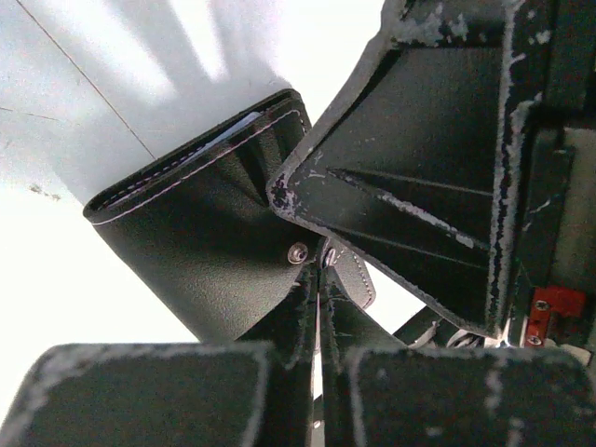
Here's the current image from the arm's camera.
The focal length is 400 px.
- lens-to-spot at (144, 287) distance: 14.8 centimeters.
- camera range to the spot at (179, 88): 12.2 centimeters.
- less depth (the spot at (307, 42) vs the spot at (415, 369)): The spot at (415, 369).
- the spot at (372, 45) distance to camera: 7.1 centimeters.
